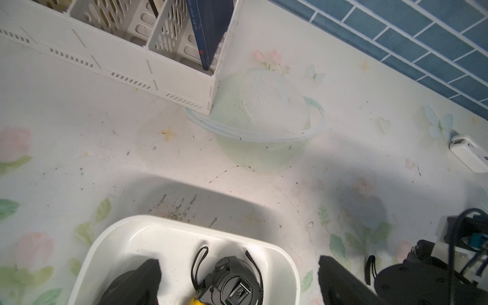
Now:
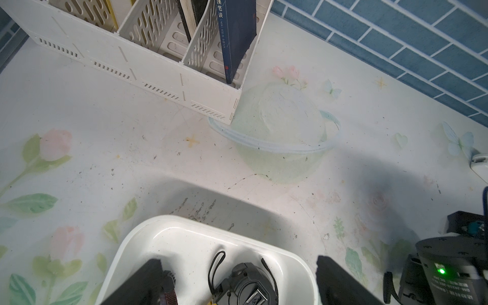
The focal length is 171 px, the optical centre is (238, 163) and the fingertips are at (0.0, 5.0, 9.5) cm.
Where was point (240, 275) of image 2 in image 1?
[223, 270]
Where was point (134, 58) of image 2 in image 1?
[92, 42]
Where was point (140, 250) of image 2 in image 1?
[117, 252]
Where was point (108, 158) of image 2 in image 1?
[75, 156]
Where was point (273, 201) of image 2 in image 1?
[256, 193]
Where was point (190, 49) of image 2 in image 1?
[155, 31]
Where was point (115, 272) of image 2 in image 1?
[87, 276]
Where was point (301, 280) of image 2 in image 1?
[285, 271]
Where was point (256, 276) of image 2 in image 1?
[239, 270]
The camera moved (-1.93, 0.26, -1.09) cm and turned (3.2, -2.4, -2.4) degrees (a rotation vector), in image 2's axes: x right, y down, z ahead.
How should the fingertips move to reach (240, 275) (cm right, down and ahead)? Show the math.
In image 1: (223, 270)
Lens distortion: small
With the camera's turn undone = (223, 270) rotated by (-3.2, 2.4, 2.4) degrees = (225, 283)
Disparity in x = 225 - 240 = -15 px
Pixels from centre = 225 - 238 = -13 px
Depth = (focal length · move right - pixels from centre · move ahead) / disparity = (171 · (-1.93) - (-13) · (-1.09)) / (-15) = (-330.03 - 14.17) / (-15) = -344.2 / (-15) = 22.9 cm
Right of the camera ≈ 0.4 cm
Down from the camera ≈ 14.0 cm
Offset = (right, down, depth) - fingertips = (0.4, 14.0, 22.9) - (0.0, 5.0, 9.5) = (0.4, 9.0, 13.4) cm
Would closing now pinch that exact spot? no
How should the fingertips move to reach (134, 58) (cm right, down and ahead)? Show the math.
In image 1: (92, 42)
Lens distortion: small
With the camera's turn undone = (92, 42) rotated by (-3.2, 2.4, 2.4) degrees = (114, 54)
Disparity in x = 114 - 134 = -20 px
Pixels from centre = 114 - 238 = -124 px
Depth = (focal length · move right - pixels from centre · move ahead) / disparity = (171 · (-1.93) - (-124) · (-1.09)) / (-20) = (-330.03 - 135.16) / (-20) = -465.19 / (-20) = 23.3 cm
Right of the camera ≈ -14.2 cm
Down from the camera ≈ -13.5 cm
Offset = (right, down, depth) - fingertips = (-14.2, -13.5, 23.3) - (0.0, 5.0, 9.5) = (-14.2, -18.5, 13.8) cm
Would closing now pinch that exact spot? no
